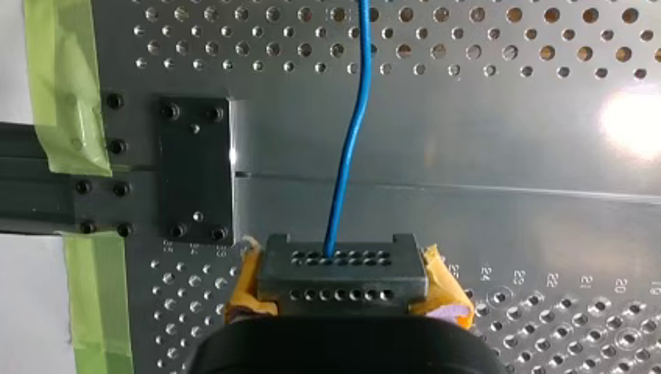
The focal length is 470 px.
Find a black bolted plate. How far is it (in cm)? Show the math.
Position in the image: (194, 167)
Edges: (194, 97), (194, 242)
Size in the image = 242 - 97 = 145 px
Actual size ≈ 9.9 cm
Depth = focal length × actual size / size in the image = 470 × 9.9 / 145 = 32.1 cm
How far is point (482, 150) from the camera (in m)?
0.28
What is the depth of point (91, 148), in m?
0.33
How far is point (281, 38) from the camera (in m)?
0.29
